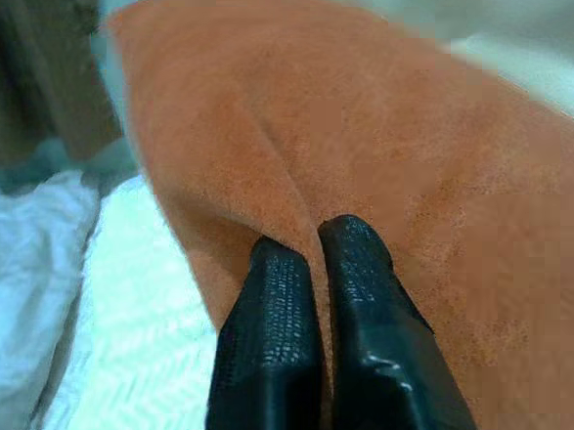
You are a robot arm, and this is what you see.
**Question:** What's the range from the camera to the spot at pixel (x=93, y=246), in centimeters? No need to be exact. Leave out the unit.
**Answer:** 60

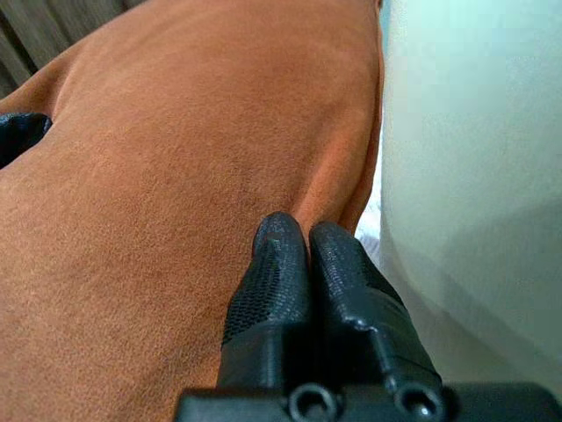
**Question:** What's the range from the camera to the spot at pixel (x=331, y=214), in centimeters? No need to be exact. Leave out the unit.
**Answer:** 11

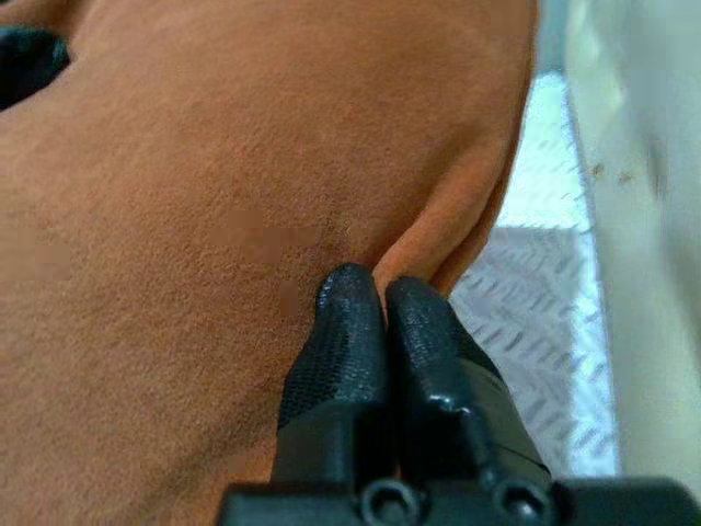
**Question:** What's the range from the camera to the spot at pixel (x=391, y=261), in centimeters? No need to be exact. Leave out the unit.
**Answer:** 10

